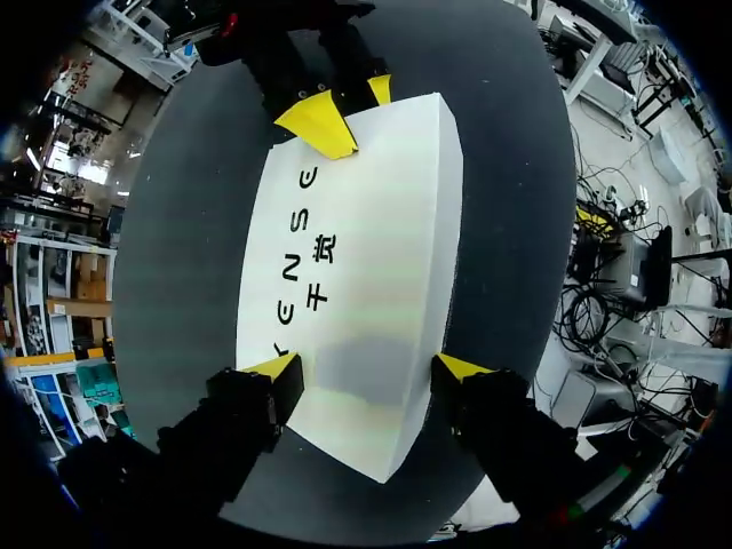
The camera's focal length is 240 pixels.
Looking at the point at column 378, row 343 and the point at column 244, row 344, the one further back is the point at column 244, row 344.
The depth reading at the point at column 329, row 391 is 10.4 cm.
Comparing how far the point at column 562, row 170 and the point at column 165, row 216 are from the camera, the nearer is the point at column 562, row 170.
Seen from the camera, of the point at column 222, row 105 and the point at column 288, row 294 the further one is the point at column 222, row 105.
